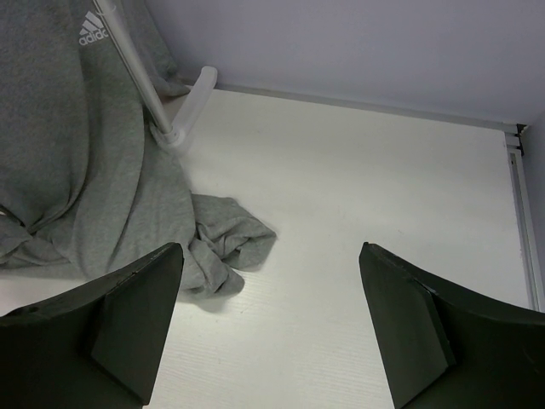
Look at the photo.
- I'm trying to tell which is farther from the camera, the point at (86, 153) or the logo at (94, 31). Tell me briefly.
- It would be the point at (86, 153).
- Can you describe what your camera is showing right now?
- My two dark gripper fingers are over a white surface, with a grey Adidas garment draped and bunched on the left beside a pale tube, and a plain pale panel behind.
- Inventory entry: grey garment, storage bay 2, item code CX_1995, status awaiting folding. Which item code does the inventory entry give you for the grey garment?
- CX_1995
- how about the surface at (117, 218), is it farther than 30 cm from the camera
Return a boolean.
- True
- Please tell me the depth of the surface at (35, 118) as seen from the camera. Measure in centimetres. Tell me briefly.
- 46 cm, roughly.
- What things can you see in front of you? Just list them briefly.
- Grey garment, pale tube, white surface, pale panel, metal strip, gripper fingers
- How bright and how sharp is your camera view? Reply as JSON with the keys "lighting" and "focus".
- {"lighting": "dim to moderate", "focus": "mostly sharp"}
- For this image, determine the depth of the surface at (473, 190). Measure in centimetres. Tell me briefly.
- The surface at (473, 190) sits about 55 cm away.
